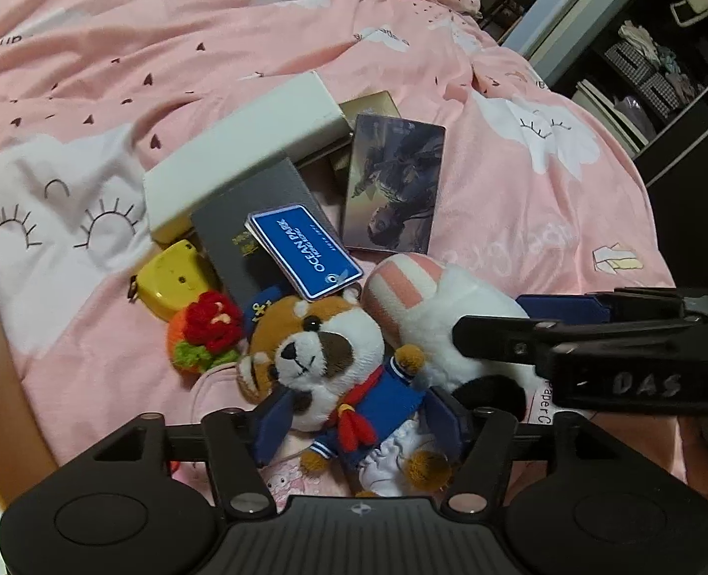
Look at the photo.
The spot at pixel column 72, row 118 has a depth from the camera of 22.5 cm.
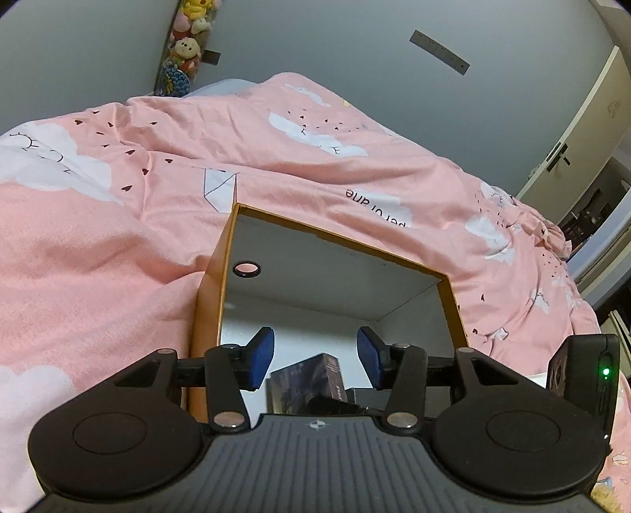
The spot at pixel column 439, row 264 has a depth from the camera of 47.1 cm.
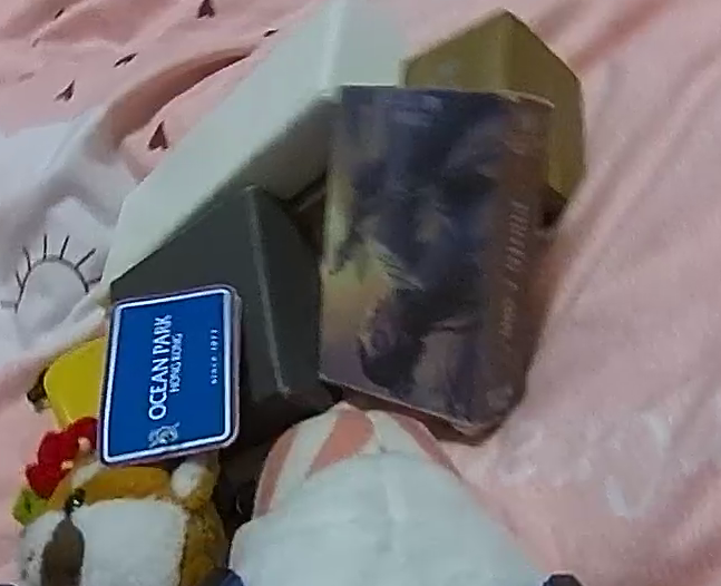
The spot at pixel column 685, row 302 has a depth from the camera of 19.6 cm.
